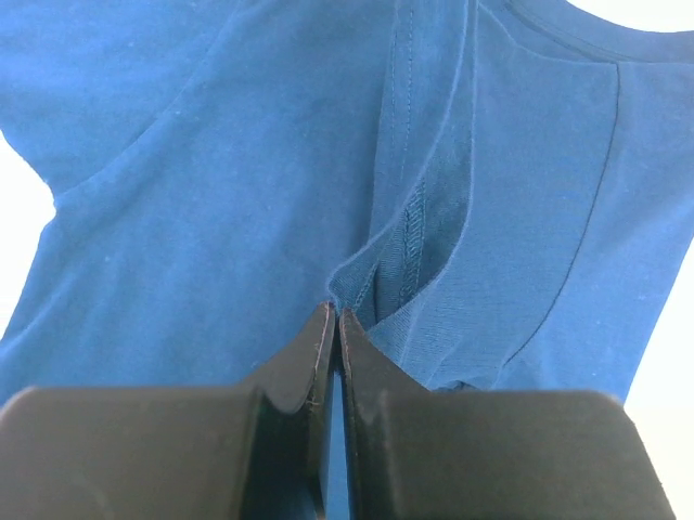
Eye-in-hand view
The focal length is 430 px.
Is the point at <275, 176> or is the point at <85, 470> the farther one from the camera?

the point at <275, 176>

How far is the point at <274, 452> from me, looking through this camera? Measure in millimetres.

~42 millimetres

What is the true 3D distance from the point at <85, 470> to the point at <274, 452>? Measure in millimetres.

~17 millimetres

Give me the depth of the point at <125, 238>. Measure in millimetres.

~227 millimetres

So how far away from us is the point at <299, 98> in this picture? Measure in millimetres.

~238 millimetres

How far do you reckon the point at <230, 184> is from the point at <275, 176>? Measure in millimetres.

~25 millimetres

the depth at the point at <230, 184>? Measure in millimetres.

~233 millimetres

